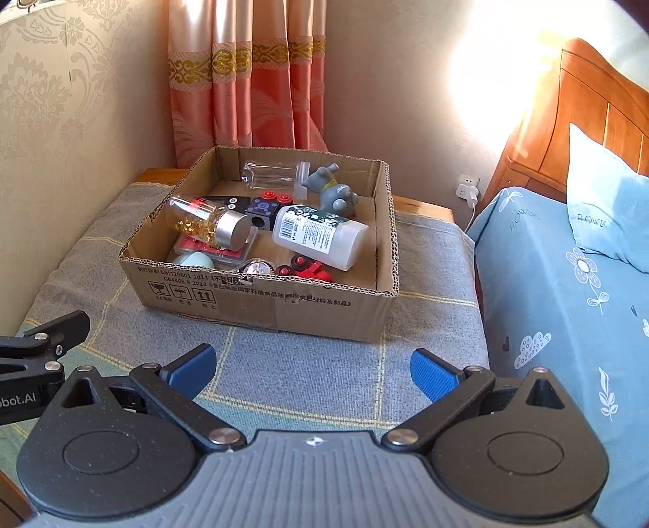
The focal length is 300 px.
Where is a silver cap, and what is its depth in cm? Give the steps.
Pixel: (233, 226)
Opposite edges: (227, 247), (237, 212)
Size in pixels = sqrt((237 - 227)^2 + (247 - 212)^2) = 36 px
True size: about 3.7 cm
Depth = focal length * true size / size in pixels = 300 * 3.7 / 36 = 30.8 cm
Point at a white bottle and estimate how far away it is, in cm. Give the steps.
Pixel: (332, 239)
Opposite edges: (310, 257), (327, 212)
Size in pixels = sqrt((327 - 310)^2 + (257 - 212)^2) = 48 px
True size: about 4.8 cm
Depth = focal length * true size / size in pixels = 300 * 4.8 / 48 = 30.0 cm
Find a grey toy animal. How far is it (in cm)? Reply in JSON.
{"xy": [339, 198], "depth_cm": 35.2}
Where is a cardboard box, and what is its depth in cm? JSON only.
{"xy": [352, 308], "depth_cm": 24.5}
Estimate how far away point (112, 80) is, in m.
0.322
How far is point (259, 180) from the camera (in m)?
0.386
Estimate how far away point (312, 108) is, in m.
0.858
